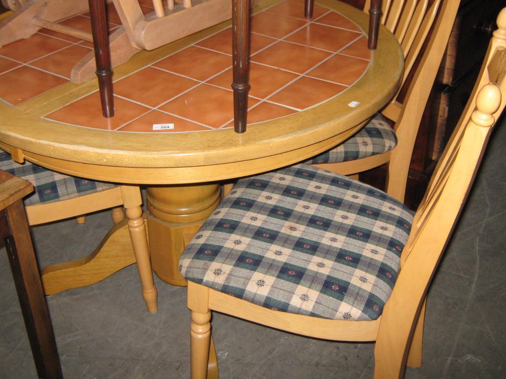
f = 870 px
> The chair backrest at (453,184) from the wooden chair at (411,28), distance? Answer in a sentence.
The direct distance between the chair backrest at (453,184) and the wooden chair at (411,28) works out to 0.70 m.
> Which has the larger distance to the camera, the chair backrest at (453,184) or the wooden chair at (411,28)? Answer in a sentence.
Out of the chair backrest at (453,184) and the wooden chair at (411,28), the one further from the camera is the wooden chair.
